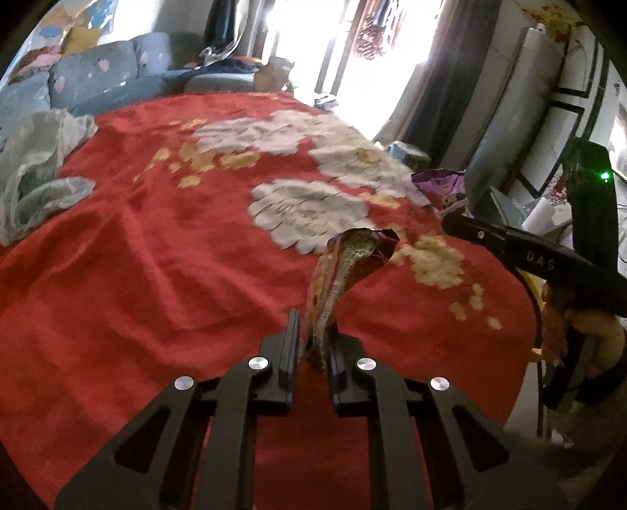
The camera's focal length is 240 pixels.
**Question:** depth from camera for point (449, 106)
Round it.
**Answer:** around 140 centimetres

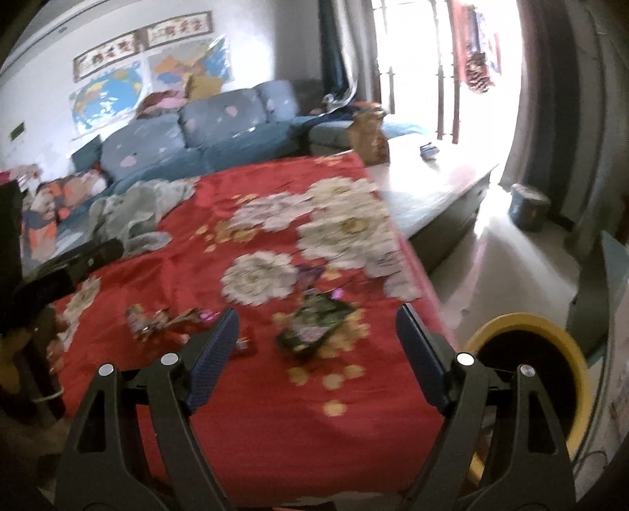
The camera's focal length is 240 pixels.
**Question:** depth from camera for point (282, 195)
Round it.
**Answer:** around 52 centimetres

